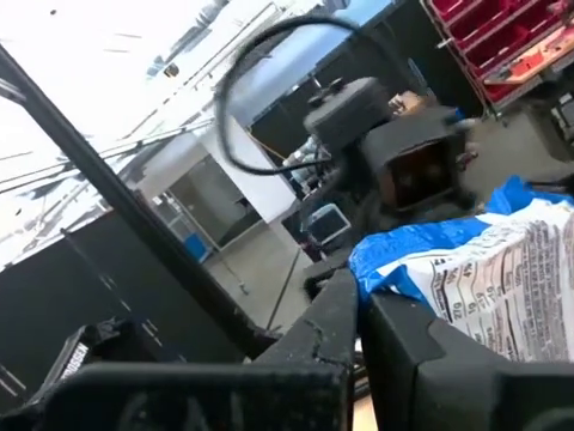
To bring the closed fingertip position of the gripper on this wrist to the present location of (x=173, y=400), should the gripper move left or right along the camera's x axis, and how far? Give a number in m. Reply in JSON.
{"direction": "left", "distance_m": 0.028}

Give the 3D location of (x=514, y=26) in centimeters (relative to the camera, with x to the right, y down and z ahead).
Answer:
(221.0, -183.0, 358.4)

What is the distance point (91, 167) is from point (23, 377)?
6.487 ft

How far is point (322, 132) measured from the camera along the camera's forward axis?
280 millimetres

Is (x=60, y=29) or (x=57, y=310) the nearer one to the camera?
(x=57, y=310)

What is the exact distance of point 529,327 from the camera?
99 millimetres

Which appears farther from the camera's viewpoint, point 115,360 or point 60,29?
point 60,29

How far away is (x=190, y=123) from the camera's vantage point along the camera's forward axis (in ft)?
16.424

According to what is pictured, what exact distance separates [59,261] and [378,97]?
9.113 feet

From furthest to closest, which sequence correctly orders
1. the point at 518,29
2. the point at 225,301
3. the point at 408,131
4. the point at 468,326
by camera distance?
the point at 518,29 → the point at 225,301 → the point at 408,131 → the point at 468,326

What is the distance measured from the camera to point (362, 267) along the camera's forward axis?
93 mm

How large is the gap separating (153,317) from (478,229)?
306.4 centimetres

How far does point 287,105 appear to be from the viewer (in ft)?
15.774

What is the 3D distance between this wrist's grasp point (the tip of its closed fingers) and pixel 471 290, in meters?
0.032

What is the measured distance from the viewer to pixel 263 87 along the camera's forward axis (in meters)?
4.820

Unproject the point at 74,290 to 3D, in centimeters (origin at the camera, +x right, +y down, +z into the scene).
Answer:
(-134.8, 47.7, 254.3)

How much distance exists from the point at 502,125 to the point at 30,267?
4.259 m

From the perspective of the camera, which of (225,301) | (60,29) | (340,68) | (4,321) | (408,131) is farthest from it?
(340,68)

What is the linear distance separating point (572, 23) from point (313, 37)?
2.703m

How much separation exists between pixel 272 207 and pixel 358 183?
16.541ft

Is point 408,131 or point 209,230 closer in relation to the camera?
point 408,131

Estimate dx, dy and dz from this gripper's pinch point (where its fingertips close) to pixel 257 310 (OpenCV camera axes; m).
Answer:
(-0.319, 0.978, 3.975)

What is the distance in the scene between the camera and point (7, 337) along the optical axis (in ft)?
7.010

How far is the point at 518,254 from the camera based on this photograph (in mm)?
96

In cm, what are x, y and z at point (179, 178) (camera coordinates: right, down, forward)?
(-134.4, -46.2, 499.6)

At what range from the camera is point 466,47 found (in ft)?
12.300

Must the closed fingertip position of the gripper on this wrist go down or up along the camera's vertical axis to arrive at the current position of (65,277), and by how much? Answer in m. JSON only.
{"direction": "down", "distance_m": 0.373}
